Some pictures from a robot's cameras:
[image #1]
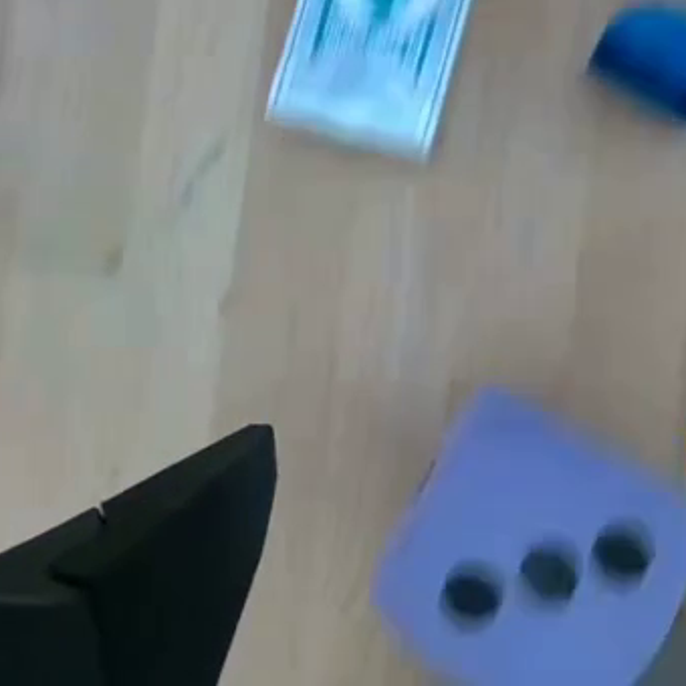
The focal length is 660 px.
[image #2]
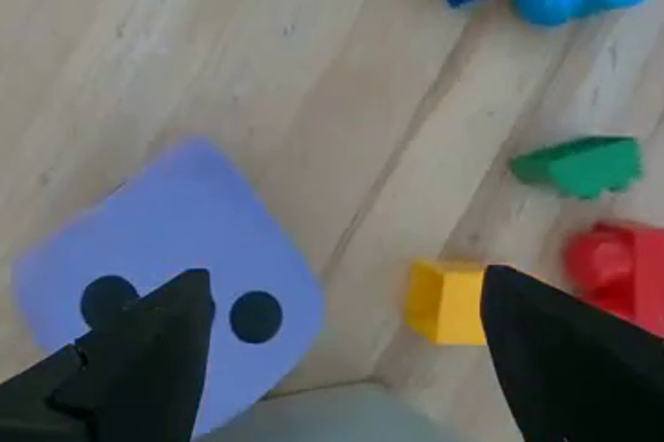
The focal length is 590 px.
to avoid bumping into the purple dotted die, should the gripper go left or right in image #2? Right
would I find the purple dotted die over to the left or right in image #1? Right
